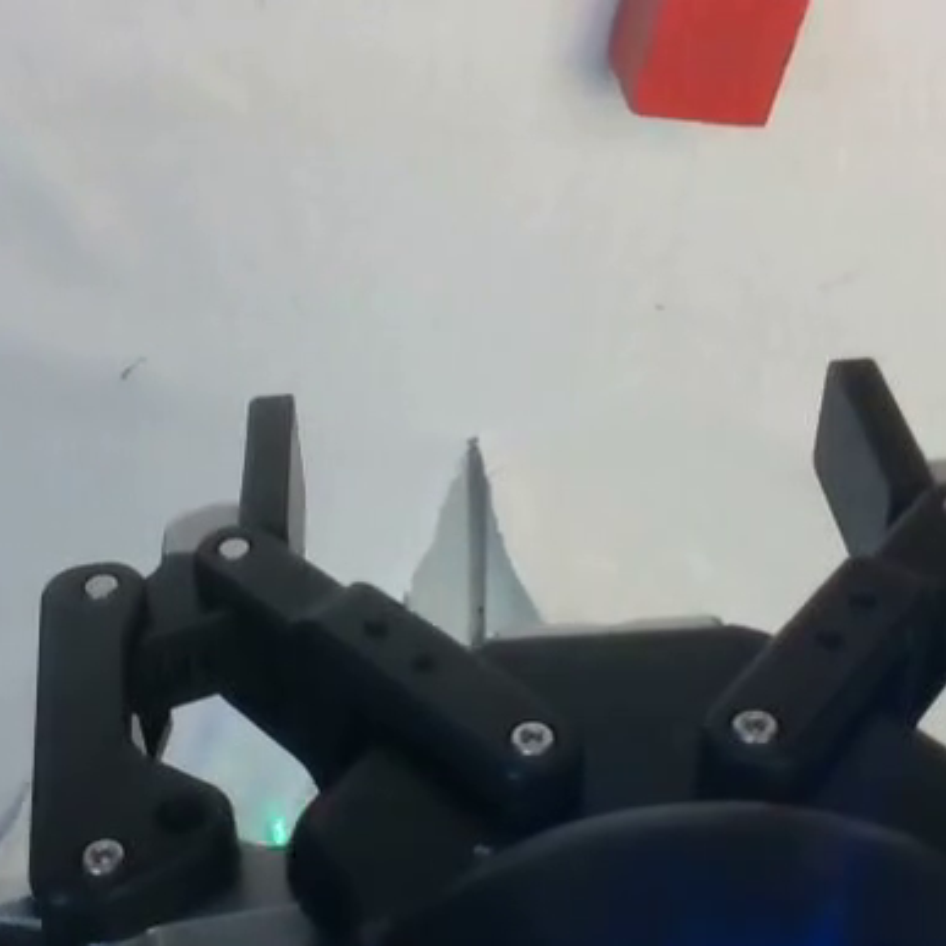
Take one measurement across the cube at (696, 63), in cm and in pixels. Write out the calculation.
Physical size ≈ 6.6 cm
Opposite edges: (605, 63), (788, 63)
Size in the image = 788 − 605 = 183 px
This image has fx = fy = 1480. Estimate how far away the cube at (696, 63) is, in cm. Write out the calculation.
Distance = focal length × physical size ÷ size in the image = 1480 × 6.6 ÷ 183 = 53.4 cm
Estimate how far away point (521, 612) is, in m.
0.739
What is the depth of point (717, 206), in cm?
59.5
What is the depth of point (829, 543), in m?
0.736
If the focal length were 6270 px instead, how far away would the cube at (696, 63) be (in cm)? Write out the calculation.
Distance = focal length × physical size ÷ size in the image = 6270 × 6.6 ÷ 183 = 226.1 cm
